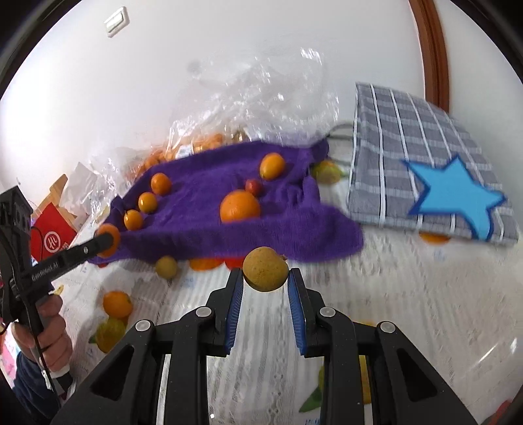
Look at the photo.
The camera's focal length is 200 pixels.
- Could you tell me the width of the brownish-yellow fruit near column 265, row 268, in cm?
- 2.7 cm
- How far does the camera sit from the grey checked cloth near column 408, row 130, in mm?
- 232 mm
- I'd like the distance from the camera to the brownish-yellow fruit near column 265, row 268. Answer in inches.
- 4.3 in
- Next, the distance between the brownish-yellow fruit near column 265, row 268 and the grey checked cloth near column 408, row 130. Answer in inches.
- 12.1 in
